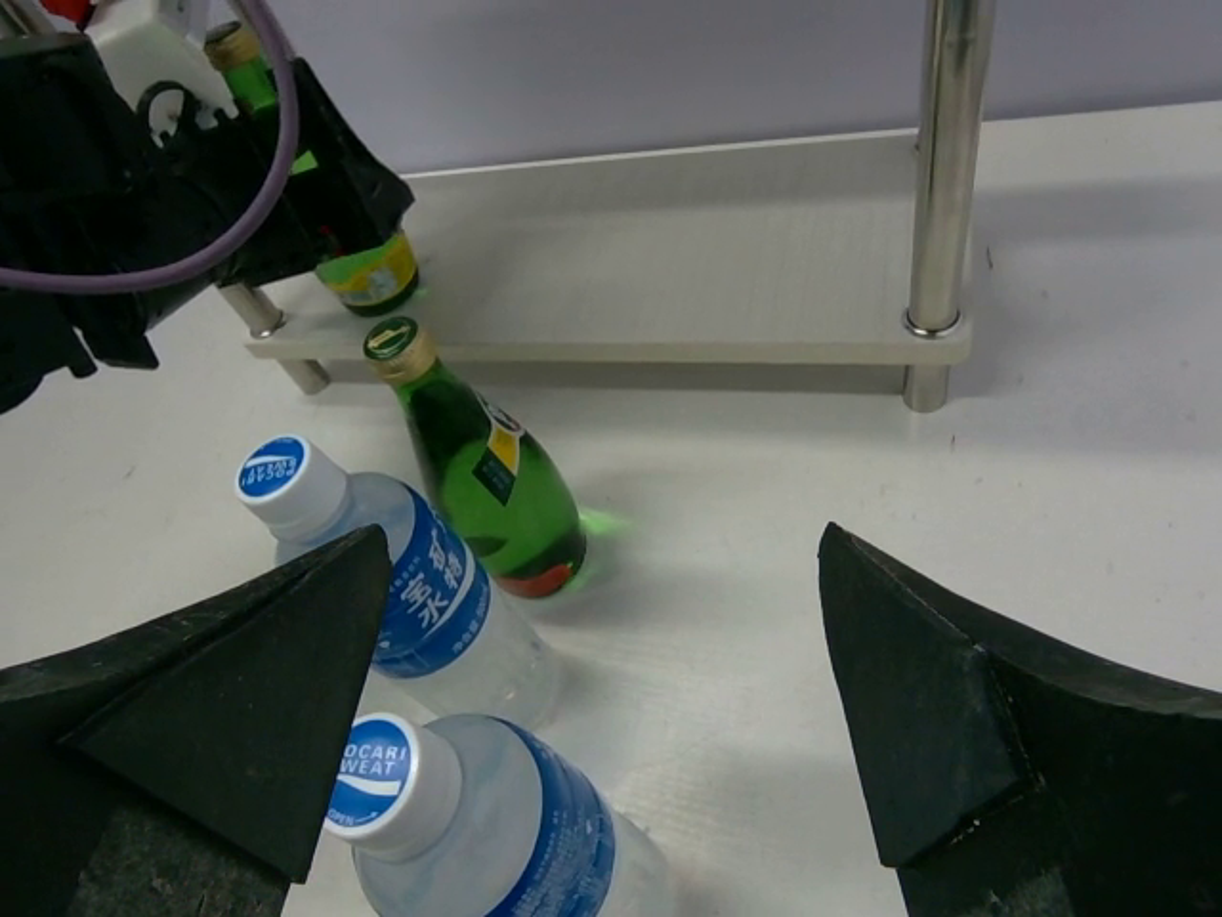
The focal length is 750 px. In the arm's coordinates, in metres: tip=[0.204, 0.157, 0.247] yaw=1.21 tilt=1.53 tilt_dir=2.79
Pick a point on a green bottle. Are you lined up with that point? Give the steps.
Green bottle: pixel (493, 482)
Going straight down, the gripper lands at: (758, 814)
Gap right in the picture ≈ -0.099 m
Gap up in the picture ≈ 0.129 m
Picture right, in the arm's axes = (cos(yaw), sin(yaw)) = (cos(1.21), sin(1.21)) = (0.353, 0.936)
Picture up, in the arm's axes = (-sin(yaw), cos(yaw)) = (-0.936, 0.353)
Move = gap right × picture right + gap up × picture up = -0.099 × (0.353, 0.936) + 0.129 × (-0.936, 0.353) = (-0.156, -0.047) m
New position = tip + move = (0.204, 0.157) + (-0.156, -0.047) = (0.048, 0.110) m
Distance to move = √((-0.156)² + (-0.047)²) = 0.163 m
Lined up (within 0.02 m)? 0.163 ≥ 0.02, so no
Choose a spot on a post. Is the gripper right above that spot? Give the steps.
Post: pixel (957, 27)
Going straight down, the gripper lands at: (758, 814)
Gap right in the picture ≈ 0.125 m
Gap up in the picture ≈ 0.223 m
Picture right, in the arm's axes = (cos(yaw), sin(yaw)) = (cos(1.21), sin(1.21)) = (0.353, 0.936)
Picture up, in the arm's axes = (-sin(yaw), cos(yaw)) = (-0.936, 0.353)
Move = gap right × picture right + gap up × picture up = 0.125 × (0.353, 0.936) + 0.223 × (-0.936, 0.353) = (-0.165, 0.196) m
New position = tip + move = (0.204, 0.157) + (-0.165, 0.196) = (0.039, 0.353) m
Distance to move = √((-0.165)² + 0.196²) = 0.256 m
Lined up (within 0.02 m)? 0.256 ≥ 0.02, so no
